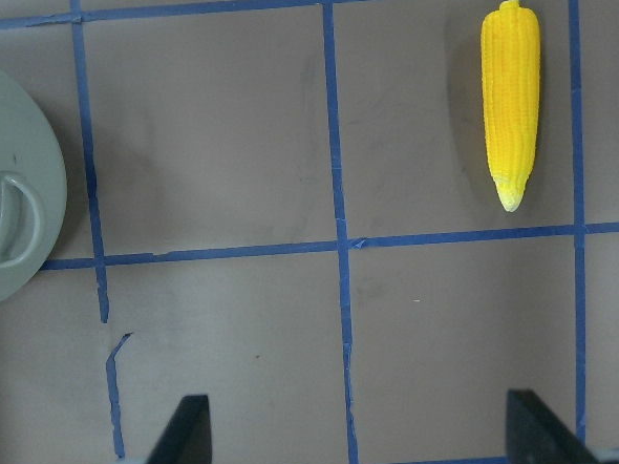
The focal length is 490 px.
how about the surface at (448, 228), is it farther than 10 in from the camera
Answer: yes
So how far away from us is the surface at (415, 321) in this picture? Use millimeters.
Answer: ~490 mm
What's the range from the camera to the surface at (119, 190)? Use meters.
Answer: ~0.483 m
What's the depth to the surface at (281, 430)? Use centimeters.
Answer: ~50.5 cm
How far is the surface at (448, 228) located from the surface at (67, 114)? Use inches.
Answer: ~15.3 in
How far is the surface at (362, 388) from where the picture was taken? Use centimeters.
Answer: ~49.9 cm
